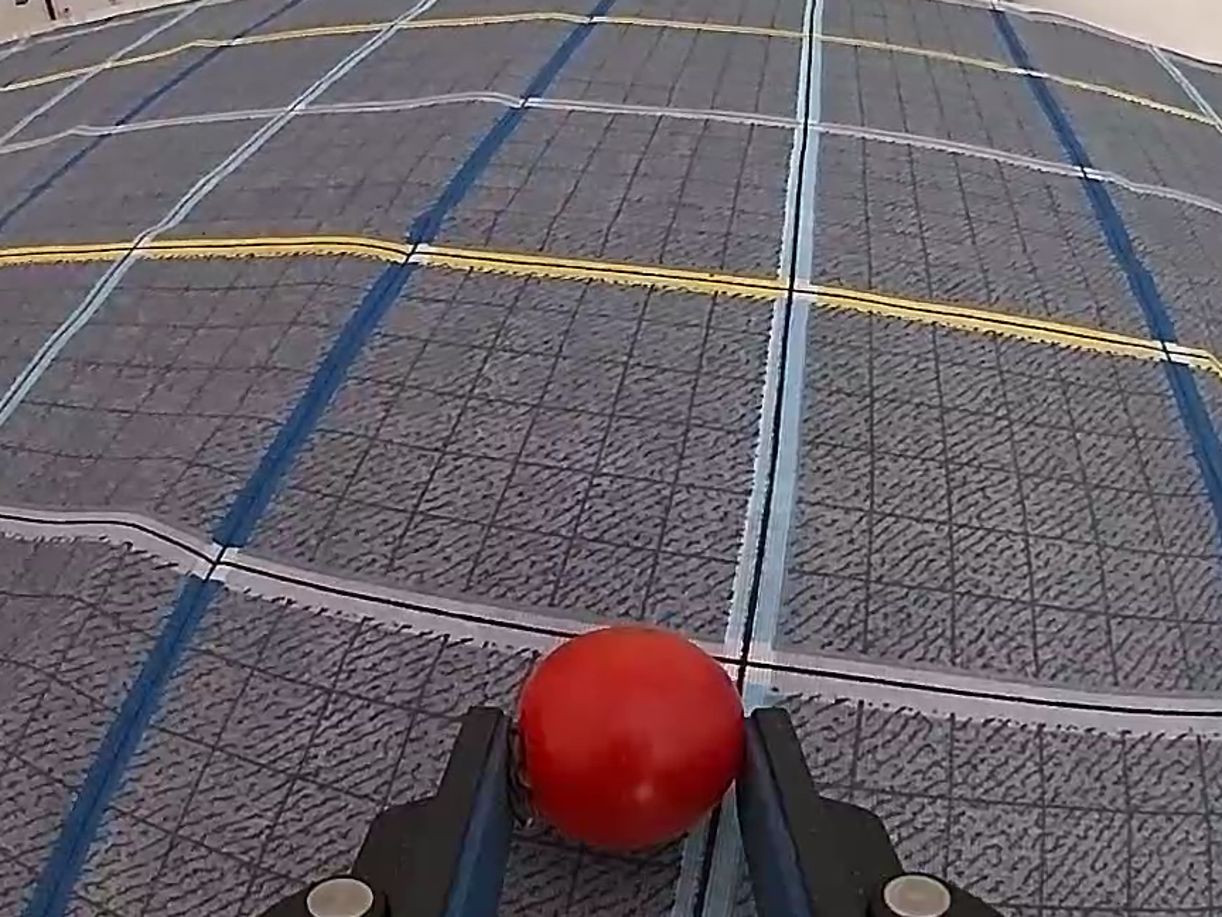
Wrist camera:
> For my depth test, please say which of the red fruit and the checked counter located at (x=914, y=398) is the farther object.
The checked counter
> the red fruit, width
[centimetres]
About 2.9 cm
